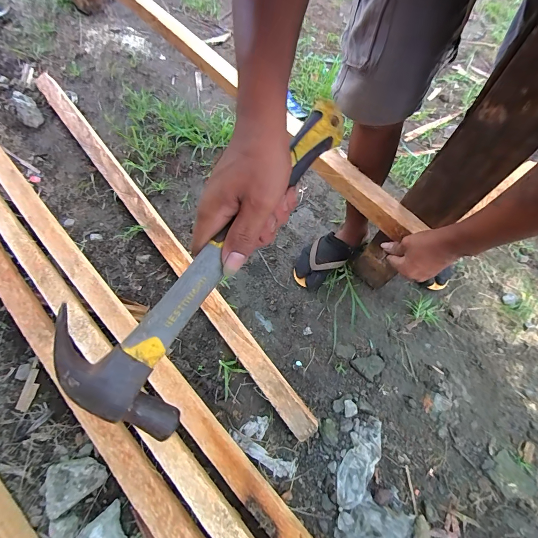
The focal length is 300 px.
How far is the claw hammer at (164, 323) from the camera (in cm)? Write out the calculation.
Edge pixels: (319, 100), (133, 426)
Real size across the line of sight ≈ 32.6 cm
Size in pixels = sqrt((319 - 133)^2 + (426 - 100)^2) = 375 px
Distance = focal length * real size / size in pixels = 300 * 32.6 / 375 = 26.1 cm
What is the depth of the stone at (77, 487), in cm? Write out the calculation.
Edge pixels: (44, 512), (104, 467)
Real size across the line of sight ≈ 14.5 cm
Size in pixels = sqrt((104 - 44)^2 + (512 - 467)^2) = 75 px
Distance = focal length * real size / size in pixels = 300 * 14.5 / 75 = 58.0 cm
